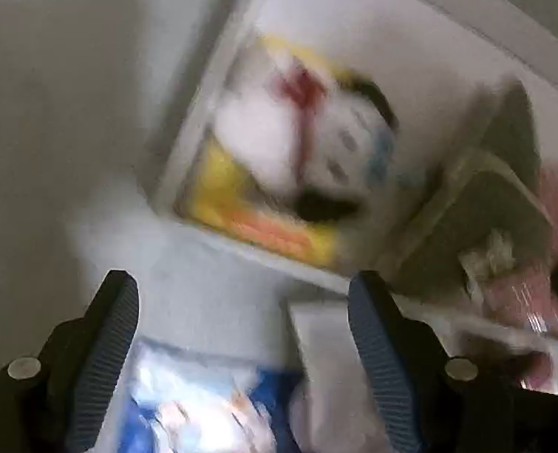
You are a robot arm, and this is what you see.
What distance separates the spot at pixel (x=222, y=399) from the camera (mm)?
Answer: Depth: 196 millimetres.
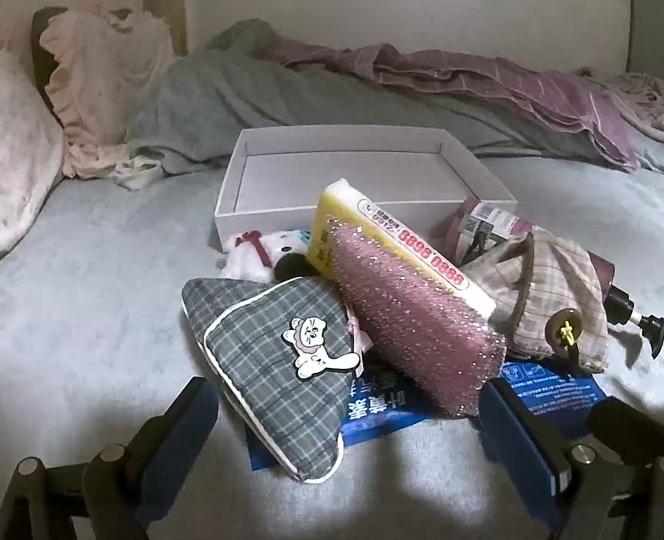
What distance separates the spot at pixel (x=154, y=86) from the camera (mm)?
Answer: Depth: 427 millimetres.
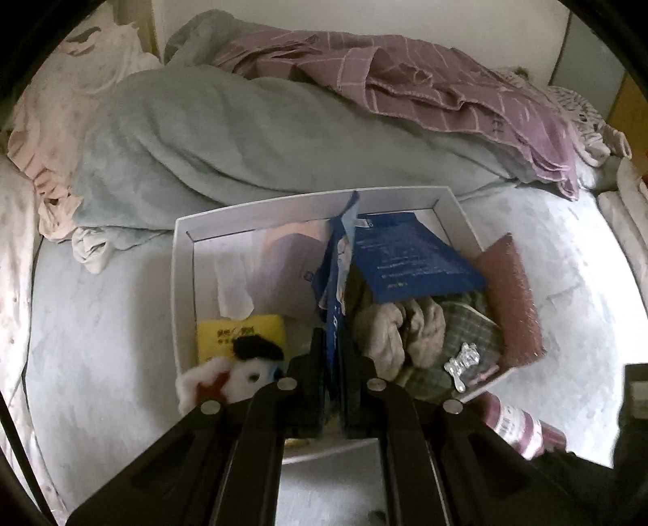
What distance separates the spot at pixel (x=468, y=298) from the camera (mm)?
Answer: Depth: 164 millimetres.
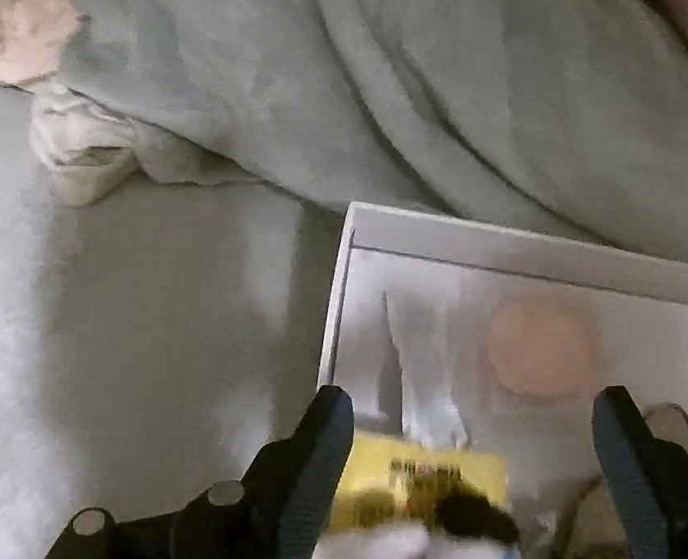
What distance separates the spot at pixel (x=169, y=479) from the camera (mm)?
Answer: Depth: 196 millimetres.
